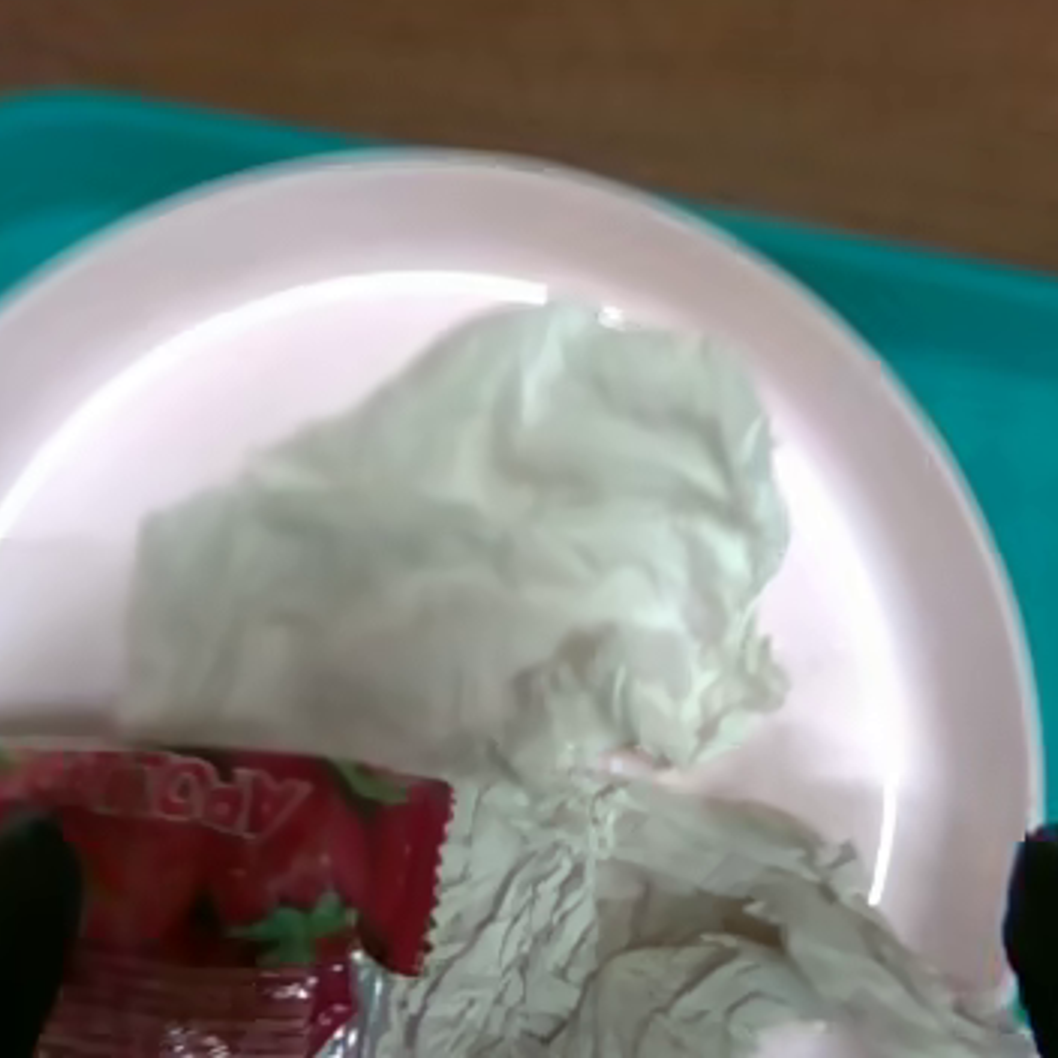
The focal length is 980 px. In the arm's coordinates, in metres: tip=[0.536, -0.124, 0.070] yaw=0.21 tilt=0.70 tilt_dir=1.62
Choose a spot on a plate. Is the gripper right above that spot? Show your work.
Plate: pixel (232, 311)
Going straight down, the gripper lands at: (488, 818)
Error right in the image ≈ -0.043 m
Error up in the image ≈ 0.080 m
Image right, in the arm's axes = (cos(yaw), sin(yaw)) = (cos(0.21), sin(0.21)) = (0.978, 0.208)
Image up, in the arm's axes = (-sin(yaw), cos(yaw)) = (-0.208, 0.978)
Move = error right · image right + error up · image up = -0.043 · (0.978, 0.208) + 0.080 · (-0.208, 0.978) = (-0.059, 0.069) m
New position = tip + move = (0.536, -0.124) + (-0.059, 0.069) = (0.477, -0.055) m
Distance to move = √((-0.059)² + 0.069²) = 0.091 m
Lined up (within 0.02 m)? 0.091 ≥ 0.02, so no
